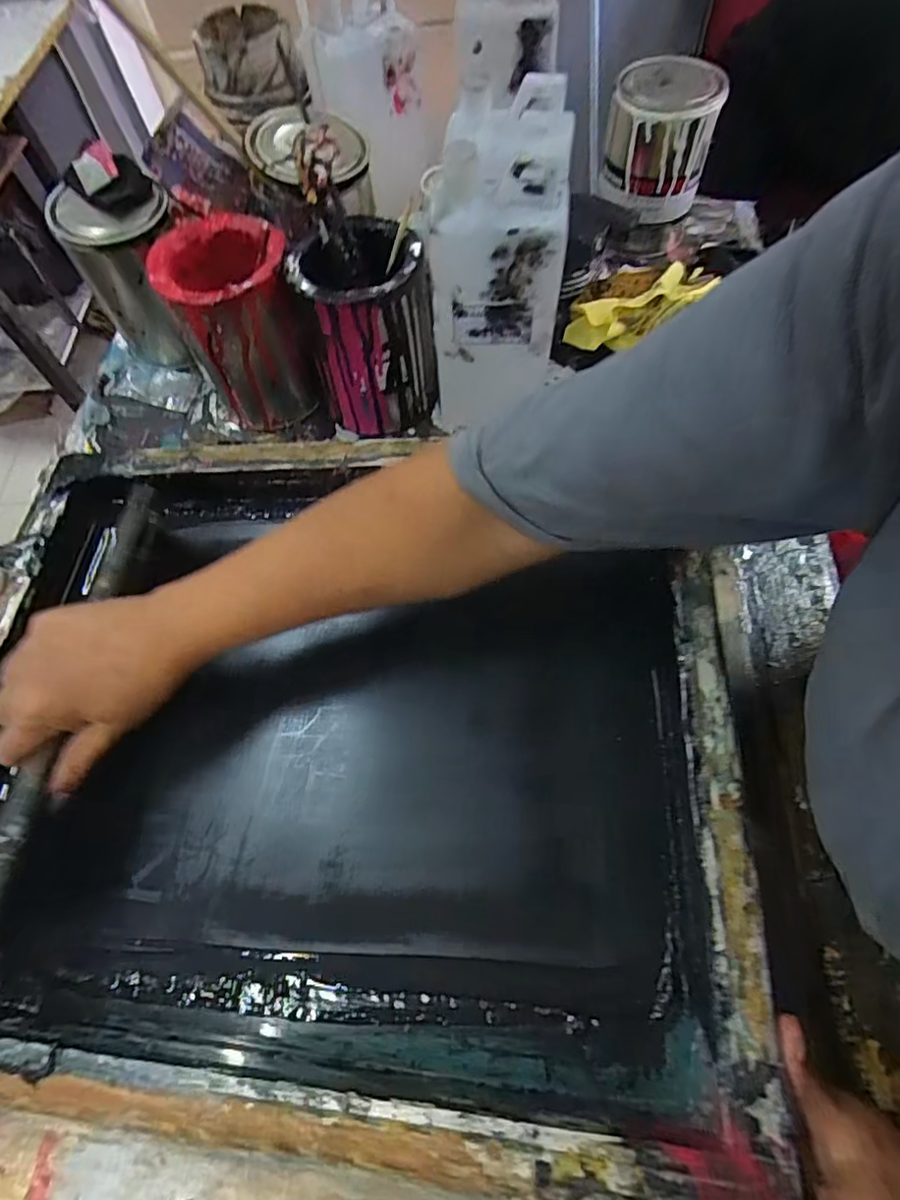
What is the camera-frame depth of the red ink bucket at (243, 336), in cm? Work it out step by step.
Edge pixels: (210, 213), (260, 434)
True span across the view ≈ 20.4 cm
Apparent span = √((260 − 210)² + (434 − 213)²) = 227 px
Focal length ≈ 560 px
Distance = focal length × true span ÷ apparent span = 560 × 20.4 ÷ 227 = 50.3 cm
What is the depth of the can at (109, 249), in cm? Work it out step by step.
Edge pixels: (66, 174), (194, 366)
True span across the view ≈ 22.8 cm
Apparent span = √((194 − 66)² + (366 − 174)²) = 231 px
Distance = focal length × true span ÷ apparent span = 560 × 22.8 ÷ 231 = 55.3 cm
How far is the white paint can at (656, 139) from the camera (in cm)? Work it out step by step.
Edge pixels: (692, 56), (639, 222)
True span across the view ≈ 18.3 cm
Apparent span = √((692 − 639)² + (222 − 56)²) = 174 px
Distance = focal length × true span ÷ apparent span = 560 × 18.3 ÷ 174 = 58.9 cm
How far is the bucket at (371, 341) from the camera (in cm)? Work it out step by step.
Edge pixels: (348, 218), (419, 432)
True span across the view ≈ 20.0 cm
Apparent span = √((419 − 348)² + (432 − 218)²) = 225 px
Distance = focal length × true span ÷ apparent span = 560 × 20.0 ÷ 225 = 49.8 cm
